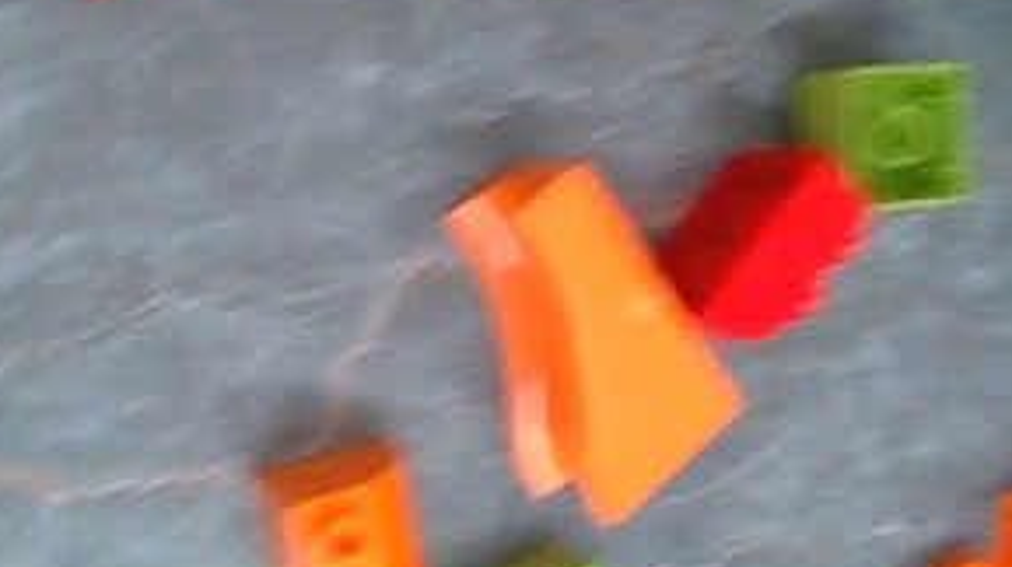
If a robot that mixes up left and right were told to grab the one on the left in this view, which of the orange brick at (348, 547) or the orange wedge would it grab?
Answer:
The orange wedge.
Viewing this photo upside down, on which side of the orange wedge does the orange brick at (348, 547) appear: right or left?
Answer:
Right.
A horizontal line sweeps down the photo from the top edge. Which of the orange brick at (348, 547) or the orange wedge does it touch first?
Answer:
The orange wedge.
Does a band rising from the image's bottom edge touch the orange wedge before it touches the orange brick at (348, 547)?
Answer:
No.
